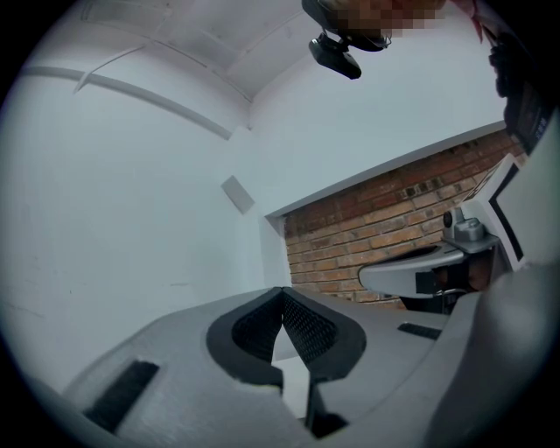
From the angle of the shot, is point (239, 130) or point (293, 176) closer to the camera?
point (293, 176)

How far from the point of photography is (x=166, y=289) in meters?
0.412

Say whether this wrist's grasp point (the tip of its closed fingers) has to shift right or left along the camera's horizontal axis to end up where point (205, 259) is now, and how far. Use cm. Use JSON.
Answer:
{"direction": "left", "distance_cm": 38.0}

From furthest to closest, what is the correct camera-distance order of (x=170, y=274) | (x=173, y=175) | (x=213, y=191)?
(x=213, y=191) → (x=173, y=175) → (x=170, y=274)

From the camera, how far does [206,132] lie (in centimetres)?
80.1

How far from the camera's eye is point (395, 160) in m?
0.402

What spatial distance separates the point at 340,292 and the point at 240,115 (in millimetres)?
1705

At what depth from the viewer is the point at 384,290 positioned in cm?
8.8

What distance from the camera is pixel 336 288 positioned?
0.600m

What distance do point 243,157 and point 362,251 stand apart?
88.9 cm

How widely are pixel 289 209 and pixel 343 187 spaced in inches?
12.29

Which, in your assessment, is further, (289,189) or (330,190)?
(289,189)

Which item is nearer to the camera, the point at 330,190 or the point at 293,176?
the point at 330,190

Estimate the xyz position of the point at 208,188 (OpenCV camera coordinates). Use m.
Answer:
(-0.429, -0.209, 0.719)

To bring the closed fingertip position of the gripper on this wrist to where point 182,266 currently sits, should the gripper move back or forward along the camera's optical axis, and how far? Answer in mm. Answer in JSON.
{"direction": "forward", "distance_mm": 387}

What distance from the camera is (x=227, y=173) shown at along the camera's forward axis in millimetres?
748

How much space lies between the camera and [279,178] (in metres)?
0.754

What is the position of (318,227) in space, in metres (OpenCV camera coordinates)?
(0.211, 0.020, 0.725)

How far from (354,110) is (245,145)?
736 mm

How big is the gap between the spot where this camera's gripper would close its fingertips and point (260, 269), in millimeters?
611

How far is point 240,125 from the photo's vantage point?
105.2 cm

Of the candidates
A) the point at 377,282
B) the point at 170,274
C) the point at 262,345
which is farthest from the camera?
the point at 170,274

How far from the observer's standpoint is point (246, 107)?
1243 mm

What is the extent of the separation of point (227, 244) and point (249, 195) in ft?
1.022

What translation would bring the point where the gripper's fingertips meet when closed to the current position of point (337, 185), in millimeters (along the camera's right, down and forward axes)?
(253, -226, 457)

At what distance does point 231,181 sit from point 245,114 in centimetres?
105.8

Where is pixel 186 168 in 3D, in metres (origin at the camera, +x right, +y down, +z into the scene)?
(-0.539, -0.318, 0.635)
